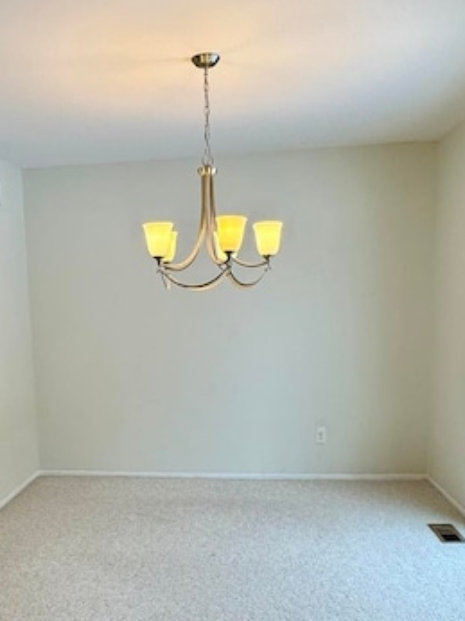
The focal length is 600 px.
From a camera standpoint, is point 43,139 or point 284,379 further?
point 284,379

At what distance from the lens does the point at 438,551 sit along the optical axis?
3.43 m

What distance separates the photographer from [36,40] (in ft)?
8.10

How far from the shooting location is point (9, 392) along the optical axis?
4.35 meters

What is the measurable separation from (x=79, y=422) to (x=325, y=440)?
2003 millimetres

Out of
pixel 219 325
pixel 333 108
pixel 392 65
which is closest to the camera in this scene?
pixel 392 65

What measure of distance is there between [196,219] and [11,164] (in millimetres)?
1478

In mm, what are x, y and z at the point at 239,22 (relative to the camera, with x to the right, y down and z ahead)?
(1, -1065, 2473)

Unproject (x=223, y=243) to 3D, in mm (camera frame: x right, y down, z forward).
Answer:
(-66, -287, 2914)

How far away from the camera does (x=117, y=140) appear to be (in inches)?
162

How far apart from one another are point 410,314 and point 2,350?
3.06m

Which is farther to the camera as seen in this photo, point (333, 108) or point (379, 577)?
point (333, 108)

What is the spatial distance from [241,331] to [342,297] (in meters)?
0.80

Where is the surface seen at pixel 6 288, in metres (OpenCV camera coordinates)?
(-1.72, -0.14, 4.39)

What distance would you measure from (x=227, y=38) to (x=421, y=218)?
261 centimetres

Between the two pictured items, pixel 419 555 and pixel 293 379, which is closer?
pixel 419 555

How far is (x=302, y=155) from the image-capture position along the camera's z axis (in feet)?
15.6

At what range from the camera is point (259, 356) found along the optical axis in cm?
479

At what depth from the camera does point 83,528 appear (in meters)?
3.69

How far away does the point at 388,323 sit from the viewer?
4794 mm

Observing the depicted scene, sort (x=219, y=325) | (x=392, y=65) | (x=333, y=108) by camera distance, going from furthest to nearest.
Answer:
(x=219, y=325) → (x=333, y=108) → (x=392, y=65)

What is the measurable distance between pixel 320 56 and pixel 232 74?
41 cm

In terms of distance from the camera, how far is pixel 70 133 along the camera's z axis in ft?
12.7
